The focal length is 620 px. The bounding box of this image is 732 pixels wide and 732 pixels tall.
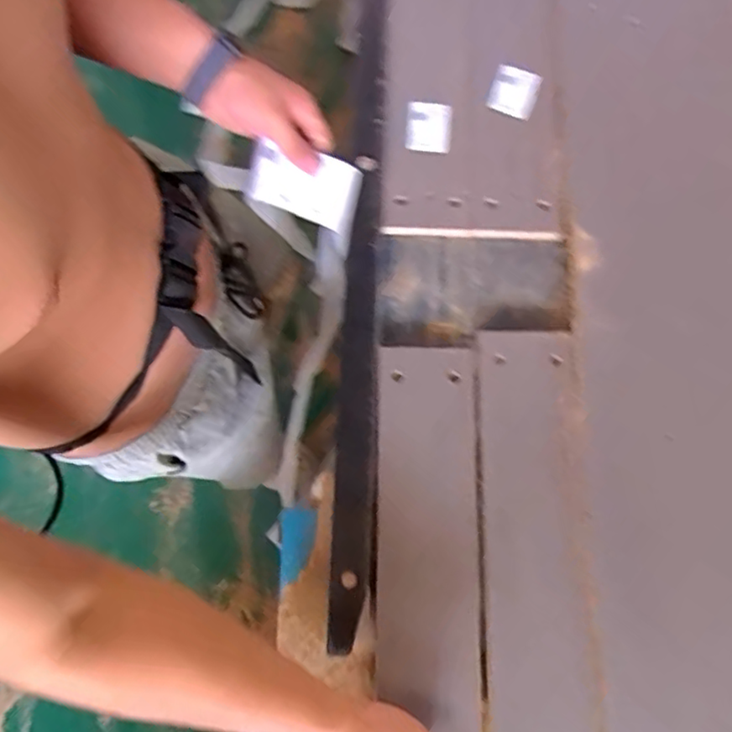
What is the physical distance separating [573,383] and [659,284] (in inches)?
19.43

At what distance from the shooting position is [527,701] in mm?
592

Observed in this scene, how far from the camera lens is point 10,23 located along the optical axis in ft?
0.904

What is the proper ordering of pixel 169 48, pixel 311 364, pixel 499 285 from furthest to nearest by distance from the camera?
pixel 311 364 > pixel 499 285 > pixel 169 48

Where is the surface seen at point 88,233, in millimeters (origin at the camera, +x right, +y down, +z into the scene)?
(-164, -78, 367)

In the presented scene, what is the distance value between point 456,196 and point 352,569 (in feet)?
1.376

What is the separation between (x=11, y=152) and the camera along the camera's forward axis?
283 mm

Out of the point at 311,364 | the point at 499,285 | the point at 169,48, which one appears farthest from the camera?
the point at 311,364

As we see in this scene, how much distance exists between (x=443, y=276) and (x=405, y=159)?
0.141 metres

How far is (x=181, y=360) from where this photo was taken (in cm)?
53.1

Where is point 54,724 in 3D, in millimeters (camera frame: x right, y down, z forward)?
(-715, 821, 1421)

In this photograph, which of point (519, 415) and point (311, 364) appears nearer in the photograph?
point (519, 415)

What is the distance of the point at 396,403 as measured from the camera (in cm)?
65.3

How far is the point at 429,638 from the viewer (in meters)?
0.607

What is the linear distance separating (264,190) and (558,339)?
0.347 meters

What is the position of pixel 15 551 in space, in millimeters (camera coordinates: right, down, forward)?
(-195, 103, 344)

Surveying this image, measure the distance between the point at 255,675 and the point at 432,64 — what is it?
0.847 meters

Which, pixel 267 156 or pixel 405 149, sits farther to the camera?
pixel 405 149

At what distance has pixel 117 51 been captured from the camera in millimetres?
517

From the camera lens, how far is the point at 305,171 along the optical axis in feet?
1.842

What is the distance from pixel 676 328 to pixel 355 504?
68.4cm

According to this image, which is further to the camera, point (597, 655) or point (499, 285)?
point (499, 285)

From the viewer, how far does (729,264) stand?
37.32 inches
